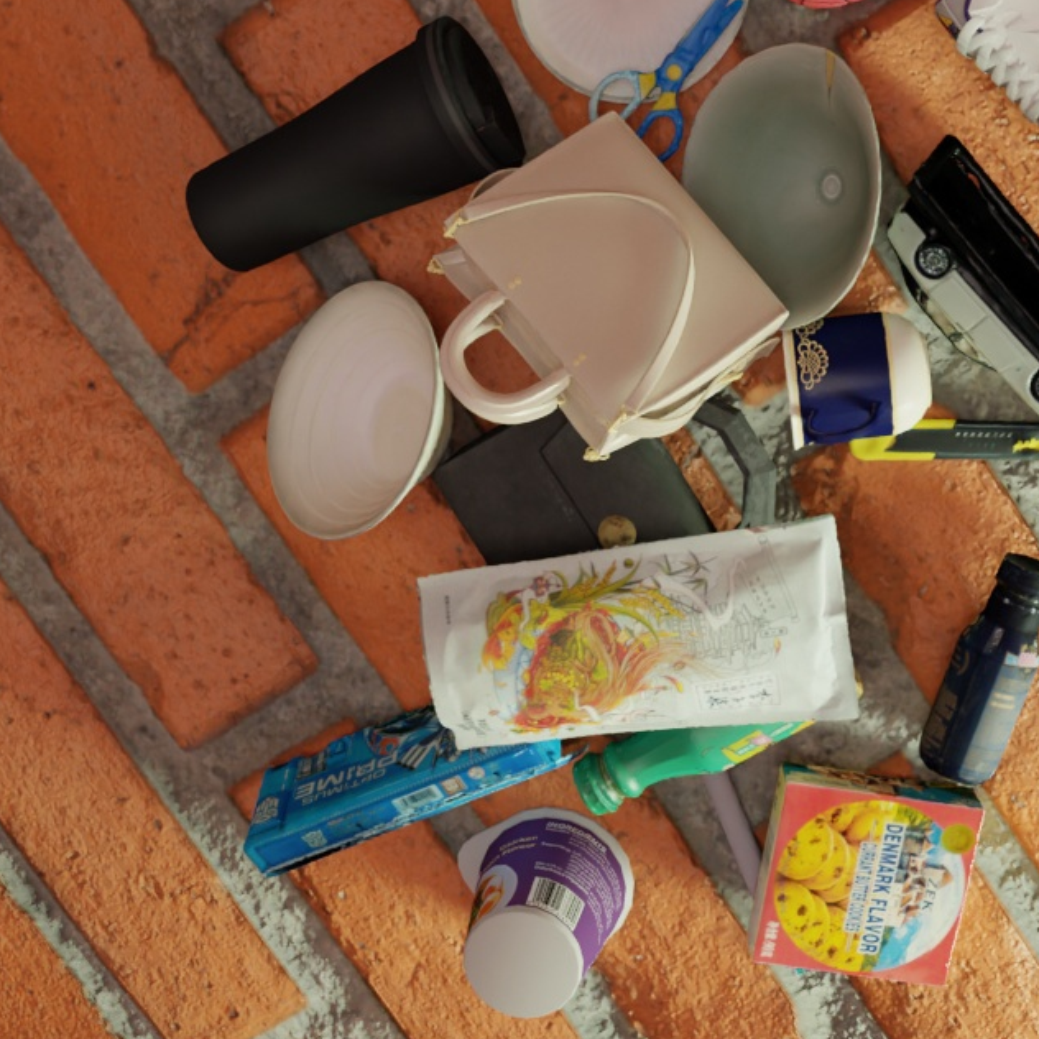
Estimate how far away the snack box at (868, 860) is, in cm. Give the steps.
Endpoints: (763, 856), (967, 884)
True size ≈ 14.7 cm
Size in pixels = √((967 - 763)² + (884 - 856)²) = 206 px
Focal length ≈ 1510 px
Depth = focal length × true size / size in pixels = 1510 × 14.7 / 206 = 107.8 cm
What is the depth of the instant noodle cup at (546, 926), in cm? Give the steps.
Endpoints: (542, 808), (542, 1017)
True size ≈ 15.0 cm
Size in pixels = 1017 - 808 = 209 px
Depth = focal length × true size / size in pixels = 1510 × 15.0 / 209 = 108.4 cm
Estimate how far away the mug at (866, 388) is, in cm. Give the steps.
Endpoints: (786, 380), (931, 380)
True size ≈ 9.3 cm
Size in pixels = 931 - 786 = 145 px
Depth = focal length × true size / size in pixels = 1510 × 9.3 / 145 = 96.8 cm
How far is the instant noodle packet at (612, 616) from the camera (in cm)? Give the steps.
Endpoints: (427, 672), (846, 616)
True size ≈ 27.0 cm
Size in pixels = √((846 - 427)² + (672 - 616)²) = 423 px
Depth = focal length × true size / size in pixels = 1510 × 27.0 / 423 = 96.4 cm
